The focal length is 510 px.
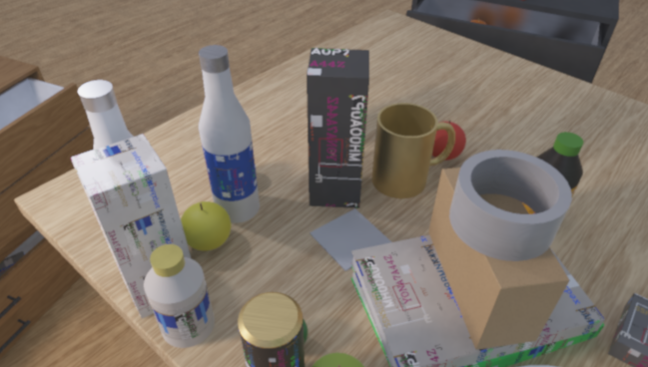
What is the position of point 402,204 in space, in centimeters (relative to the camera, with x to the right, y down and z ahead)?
(10.9, 3.0, 70.3)

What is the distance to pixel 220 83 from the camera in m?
0.552

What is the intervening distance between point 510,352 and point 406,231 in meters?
0.207

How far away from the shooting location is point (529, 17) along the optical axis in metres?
1.458

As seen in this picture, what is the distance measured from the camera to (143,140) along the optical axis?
1.639 ft

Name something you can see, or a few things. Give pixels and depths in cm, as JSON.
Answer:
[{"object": "box", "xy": [492, 283], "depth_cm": 43.7}, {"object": "tile", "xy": [347, 236], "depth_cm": 65.5}]

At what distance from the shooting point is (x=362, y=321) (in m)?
0.565

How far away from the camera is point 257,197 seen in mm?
678

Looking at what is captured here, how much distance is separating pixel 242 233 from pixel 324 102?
0.206 meters

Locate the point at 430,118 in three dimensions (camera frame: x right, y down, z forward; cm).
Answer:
(14.4, -8.8, 68.4)

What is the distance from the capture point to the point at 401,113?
0.707 m

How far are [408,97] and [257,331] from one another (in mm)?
604

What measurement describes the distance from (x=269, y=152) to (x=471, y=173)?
393 millimetres

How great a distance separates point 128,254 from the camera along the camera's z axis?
0.502 meters

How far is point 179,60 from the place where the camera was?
2.704 meters
